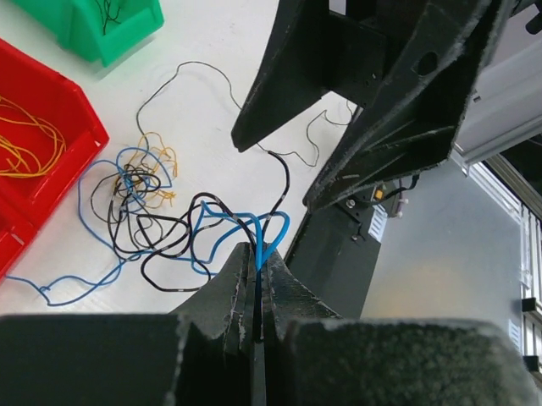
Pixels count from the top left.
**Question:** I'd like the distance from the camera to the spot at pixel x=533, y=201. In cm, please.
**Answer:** In camera coordinates, the spot at pixel x=533, y=201 has a depth of 259.1 centimeters.

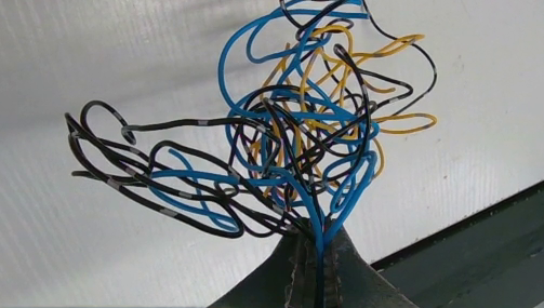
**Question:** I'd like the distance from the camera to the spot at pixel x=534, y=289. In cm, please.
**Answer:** In camera coordinates, the spot at pixel x=534, y=289 has a depth of 40.2 centimeters.

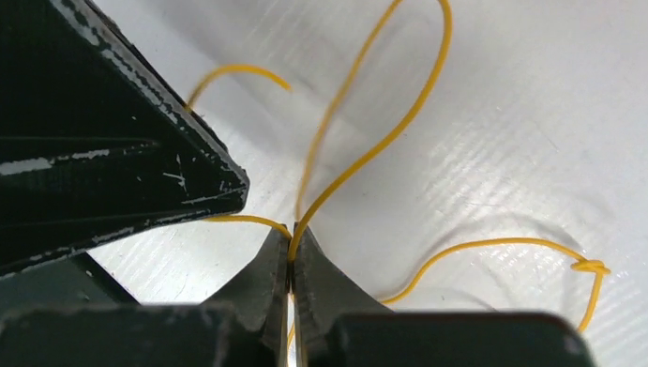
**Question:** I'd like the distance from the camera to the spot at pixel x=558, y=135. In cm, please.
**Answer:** In camera coordinates, the spot at pixel x=558, y=135 has a depth of 14.8 centimeters.

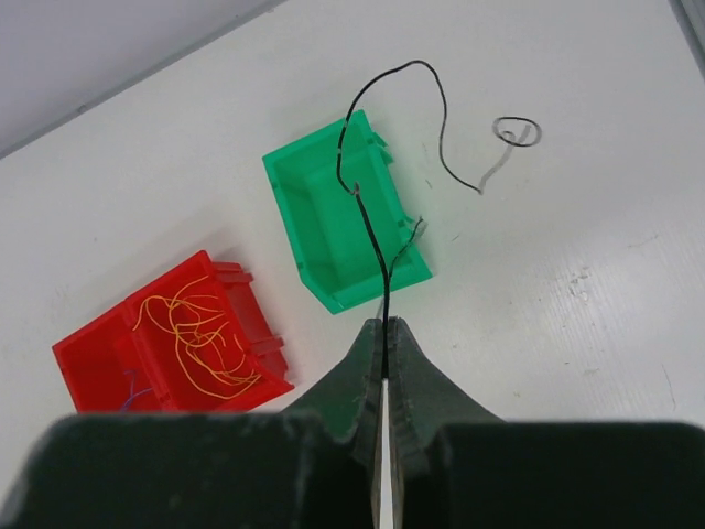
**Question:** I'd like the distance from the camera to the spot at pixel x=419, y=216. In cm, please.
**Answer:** In camera coordinates, the spot at pixel x=419, y=216 has a depth of 53.1 centimeters.

